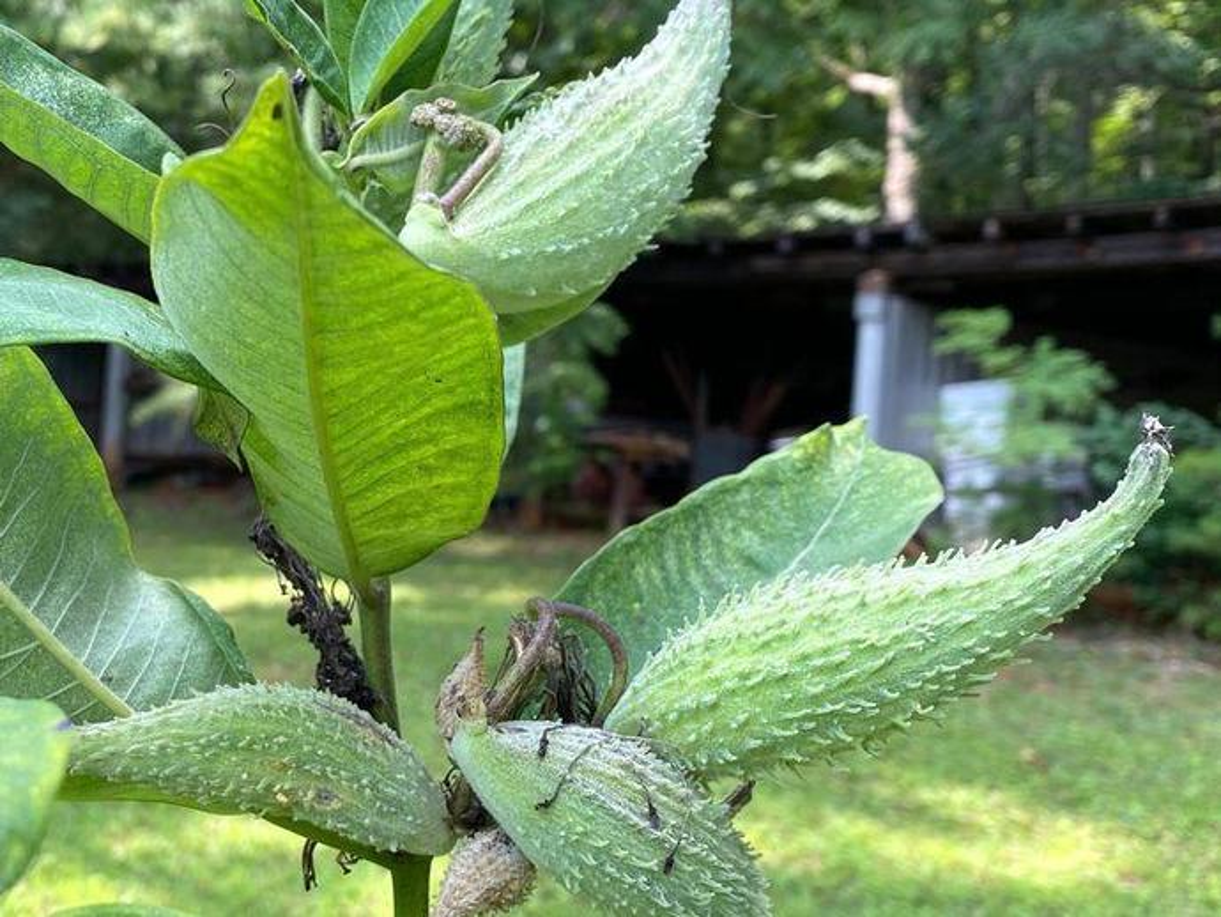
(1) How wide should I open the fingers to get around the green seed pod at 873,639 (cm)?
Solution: Probably around 2.7cm.
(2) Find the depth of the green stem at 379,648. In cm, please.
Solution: 37.1cm from the camera.
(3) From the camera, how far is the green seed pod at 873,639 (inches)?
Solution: It's about 13.0in away.
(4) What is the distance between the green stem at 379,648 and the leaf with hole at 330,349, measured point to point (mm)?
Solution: Best guess: 79mm.
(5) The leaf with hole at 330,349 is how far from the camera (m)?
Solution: 0.311m or so.
